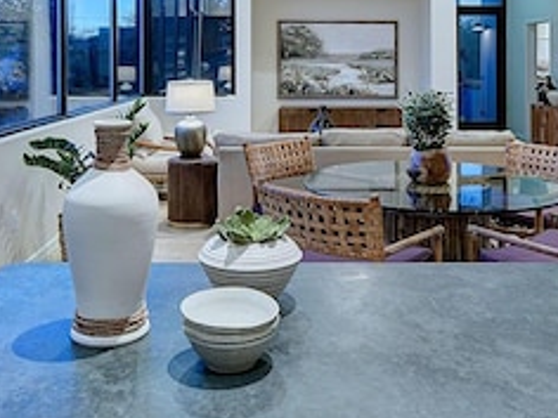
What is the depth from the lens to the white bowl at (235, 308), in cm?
133.6
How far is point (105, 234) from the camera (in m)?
1.39
